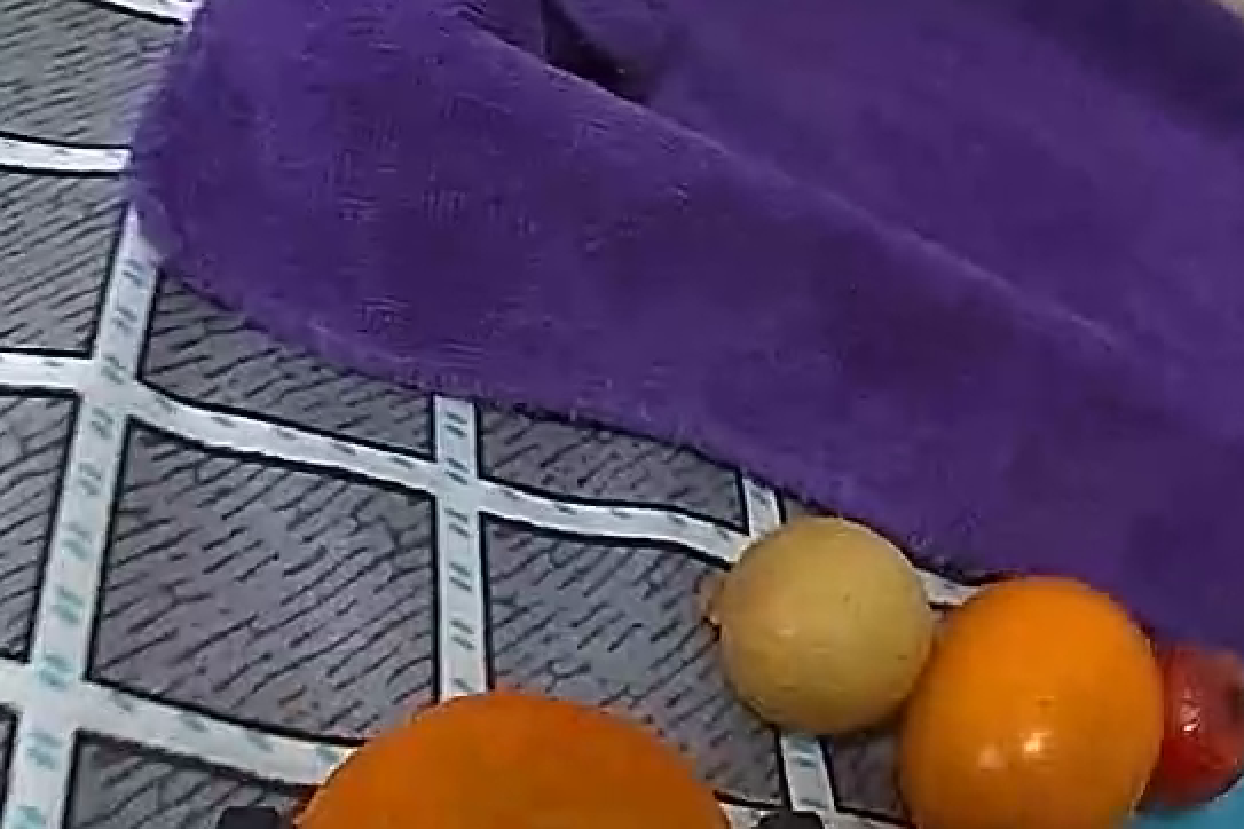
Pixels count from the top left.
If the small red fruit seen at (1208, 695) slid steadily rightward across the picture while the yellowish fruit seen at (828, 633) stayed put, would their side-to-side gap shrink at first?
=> no
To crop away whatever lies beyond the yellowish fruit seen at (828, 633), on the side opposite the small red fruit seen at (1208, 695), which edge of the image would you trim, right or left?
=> left
